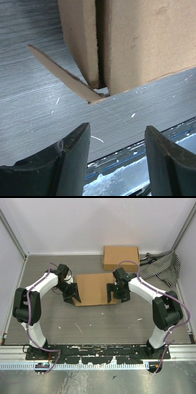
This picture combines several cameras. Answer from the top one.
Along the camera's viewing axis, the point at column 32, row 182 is 5.4 centimetres out.
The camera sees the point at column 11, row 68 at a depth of 15.3 centimetres.
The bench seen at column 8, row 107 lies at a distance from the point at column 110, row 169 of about 32.0 centimetres.
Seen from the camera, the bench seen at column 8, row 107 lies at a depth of 18.2 centimetres.
